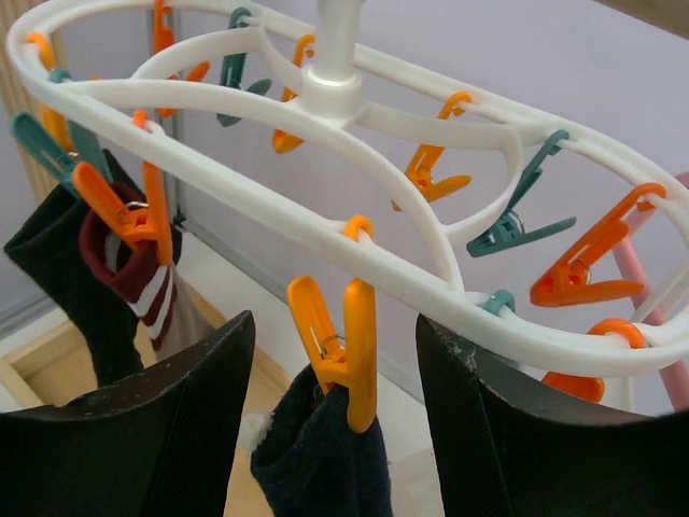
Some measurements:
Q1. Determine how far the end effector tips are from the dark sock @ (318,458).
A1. 5.1 cm away.

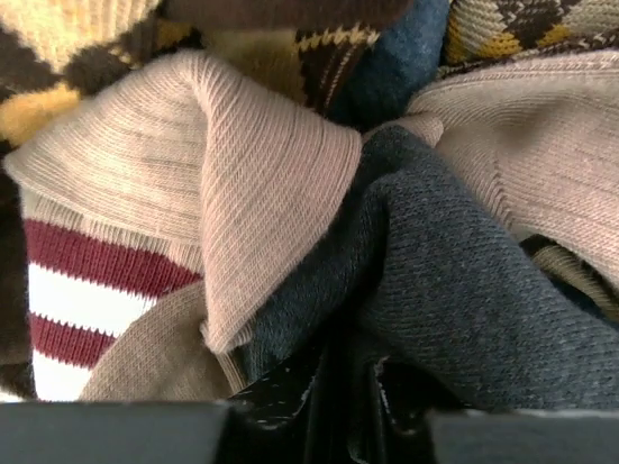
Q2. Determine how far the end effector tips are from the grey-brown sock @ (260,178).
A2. 7.6 cm away.

